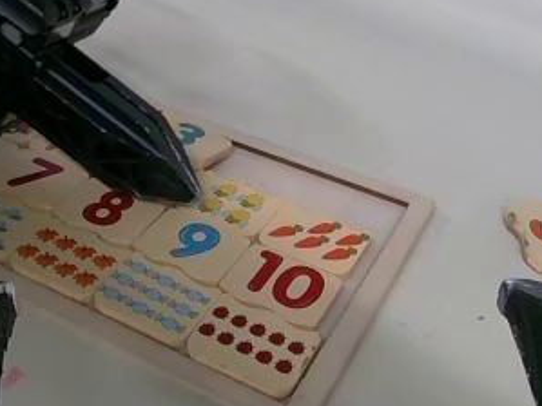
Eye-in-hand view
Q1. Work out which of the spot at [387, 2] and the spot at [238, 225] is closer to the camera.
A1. The spot at [238, 225], I think.

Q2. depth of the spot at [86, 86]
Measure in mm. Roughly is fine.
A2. Its depth is about 253 millimeters.

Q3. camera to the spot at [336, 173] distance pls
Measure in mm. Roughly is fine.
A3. 297 millimeters, roughly.

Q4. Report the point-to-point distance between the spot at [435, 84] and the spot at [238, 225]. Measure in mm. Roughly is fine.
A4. Roughly 156 millimeters in a straight line.

